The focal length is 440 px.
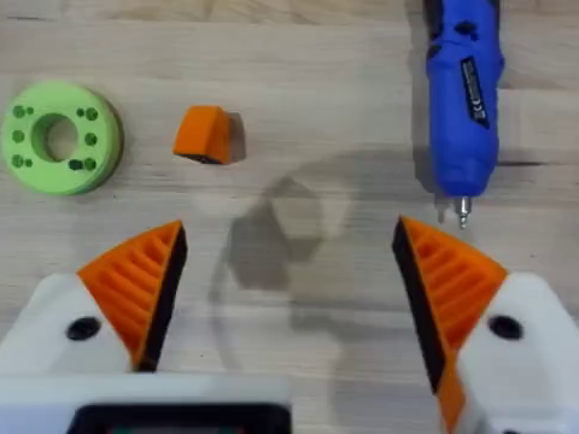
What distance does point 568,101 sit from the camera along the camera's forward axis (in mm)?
346

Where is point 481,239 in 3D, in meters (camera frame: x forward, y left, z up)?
(0.352, -0.152, -0.018)

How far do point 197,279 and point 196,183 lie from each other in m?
0.08

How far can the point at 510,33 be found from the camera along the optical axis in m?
0.34

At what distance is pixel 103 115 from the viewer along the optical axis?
13.15 inches

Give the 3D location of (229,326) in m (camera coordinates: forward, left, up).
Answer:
(0.361, 0.049, -0.089)

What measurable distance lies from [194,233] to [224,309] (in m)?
0.07

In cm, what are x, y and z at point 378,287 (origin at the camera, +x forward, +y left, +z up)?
(35.6, -7.1, -5.7)

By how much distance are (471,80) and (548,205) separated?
0.408 ft

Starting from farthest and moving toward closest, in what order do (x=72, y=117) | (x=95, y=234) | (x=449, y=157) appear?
1. (x=95, y=234)
2. (x=72, y=117)
3. (x=449, y=157)

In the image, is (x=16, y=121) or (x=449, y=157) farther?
(x=16, y=121)

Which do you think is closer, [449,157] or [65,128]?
[449,157]

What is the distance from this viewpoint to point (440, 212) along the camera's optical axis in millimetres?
352

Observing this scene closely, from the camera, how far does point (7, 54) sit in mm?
354

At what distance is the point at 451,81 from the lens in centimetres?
30.9

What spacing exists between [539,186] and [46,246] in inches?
15.76

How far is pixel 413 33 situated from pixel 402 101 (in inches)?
2.14

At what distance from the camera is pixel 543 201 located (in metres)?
0.35

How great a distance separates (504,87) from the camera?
34.6cm

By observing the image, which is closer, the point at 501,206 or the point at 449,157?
the point at 449,157

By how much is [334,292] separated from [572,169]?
0.688 ft

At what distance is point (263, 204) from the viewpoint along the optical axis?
0.35m

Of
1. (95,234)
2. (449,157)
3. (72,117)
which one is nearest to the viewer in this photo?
(449,157)
